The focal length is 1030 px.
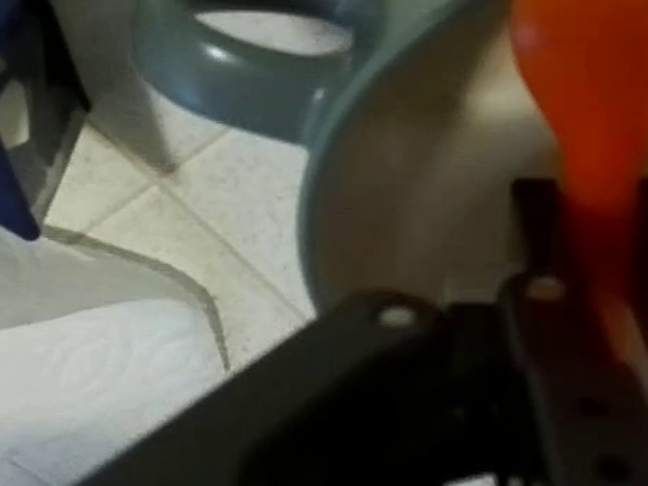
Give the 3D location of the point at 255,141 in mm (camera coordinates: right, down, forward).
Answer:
(-18, -27, 274)

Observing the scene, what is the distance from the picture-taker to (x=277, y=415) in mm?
105

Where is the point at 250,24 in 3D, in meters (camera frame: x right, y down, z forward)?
(-0.017, -0.052, 0.245)

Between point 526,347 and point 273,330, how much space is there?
0.677 feet

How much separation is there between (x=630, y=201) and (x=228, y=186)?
0.147m

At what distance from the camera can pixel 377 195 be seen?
0.179m

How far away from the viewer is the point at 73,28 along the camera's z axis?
0.831 ft

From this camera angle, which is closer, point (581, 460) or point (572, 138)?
point (581, 460)

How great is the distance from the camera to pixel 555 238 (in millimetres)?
145

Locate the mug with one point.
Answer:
(432, 153)

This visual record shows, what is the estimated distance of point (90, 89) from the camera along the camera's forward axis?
26.4 centimetres

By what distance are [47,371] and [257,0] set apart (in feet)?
0.522

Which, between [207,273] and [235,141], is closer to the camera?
[235,141]

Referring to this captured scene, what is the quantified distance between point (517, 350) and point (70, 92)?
6.81 inches

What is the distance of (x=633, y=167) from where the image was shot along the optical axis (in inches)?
5.98

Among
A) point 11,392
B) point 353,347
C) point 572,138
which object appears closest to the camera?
point 353,347

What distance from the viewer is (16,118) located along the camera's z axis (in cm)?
22.3

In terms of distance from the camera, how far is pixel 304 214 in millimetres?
166
